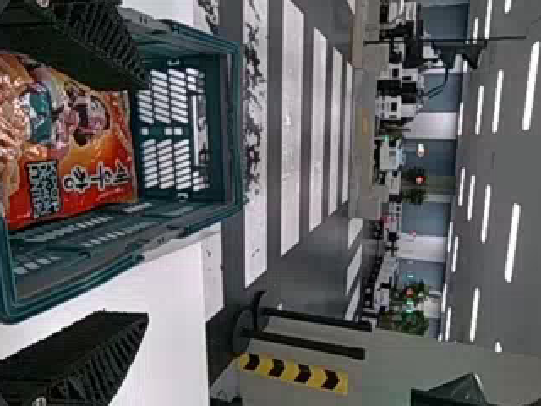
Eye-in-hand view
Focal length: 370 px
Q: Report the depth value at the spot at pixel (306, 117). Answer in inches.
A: 148.3 in
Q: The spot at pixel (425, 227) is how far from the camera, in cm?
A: 1356.6 cm
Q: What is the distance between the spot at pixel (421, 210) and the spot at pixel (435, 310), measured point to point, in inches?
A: 142.6 in
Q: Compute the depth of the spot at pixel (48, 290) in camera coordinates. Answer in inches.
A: 9.5 in
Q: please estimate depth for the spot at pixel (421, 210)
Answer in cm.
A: 1354.5 cm
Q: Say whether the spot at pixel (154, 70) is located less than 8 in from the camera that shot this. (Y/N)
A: N
